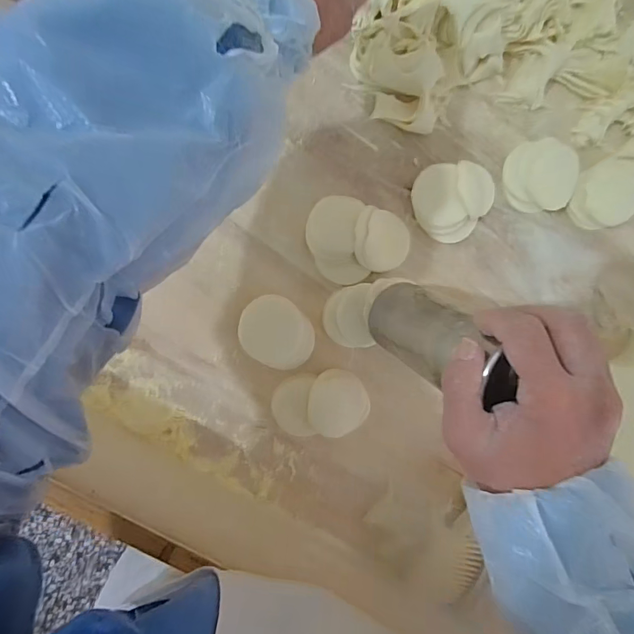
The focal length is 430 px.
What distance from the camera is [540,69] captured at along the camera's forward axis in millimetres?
404

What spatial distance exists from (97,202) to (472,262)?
0.377 metres

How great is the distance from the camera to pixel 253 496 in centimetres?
42.7

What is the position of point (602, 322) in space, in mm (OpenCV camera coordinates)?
(310, 5, 460)

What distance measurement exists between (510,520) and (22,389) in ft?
0.704

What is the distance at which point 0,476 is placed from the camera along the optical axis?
13.8cm

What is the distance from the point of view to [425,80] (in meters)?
0.384

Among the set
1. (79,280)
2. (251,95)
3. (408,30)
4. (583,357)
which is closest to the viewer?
(79,280)

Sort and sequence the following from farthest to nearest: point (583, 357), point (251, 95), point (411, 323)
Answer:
point (411, 323) > point (583, 357) > point (251, 95)

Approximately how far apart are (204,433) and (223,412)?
26mm

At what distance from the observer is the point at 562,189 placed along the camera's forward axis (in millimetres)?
424

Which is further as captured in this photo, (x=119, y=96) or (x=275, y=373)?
(x=275, y=373)

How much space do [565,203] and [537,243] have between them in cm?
4.6

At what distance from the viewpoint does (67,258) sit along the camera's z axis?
0.452 ft

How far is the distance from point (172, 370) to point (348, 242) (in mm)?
205

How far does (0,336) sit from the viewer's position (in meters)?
0.127

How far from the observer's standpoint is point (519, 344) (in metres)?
0.216

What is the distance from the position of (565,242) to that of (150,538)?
0.468 m

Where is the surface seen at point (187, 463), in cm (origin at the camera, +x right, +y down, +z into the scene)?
(-12.6, 14.2, 41.2)

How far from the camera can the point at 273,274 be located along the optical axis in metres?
0.406

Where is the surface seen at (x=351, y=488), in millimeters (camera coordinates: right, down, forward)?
(36, 179, 444)

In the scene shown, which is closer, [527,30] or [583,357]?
[583,357]

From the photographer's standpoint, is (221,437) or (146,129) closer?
(146,129)
